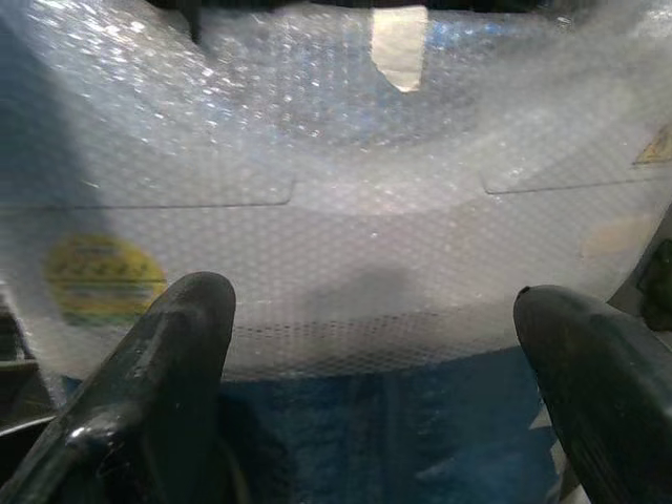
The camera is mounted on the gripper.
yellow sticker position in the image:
<100, 275>
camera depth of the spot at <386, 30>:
0.26 meters
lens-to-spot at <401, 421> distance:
0.44 meters
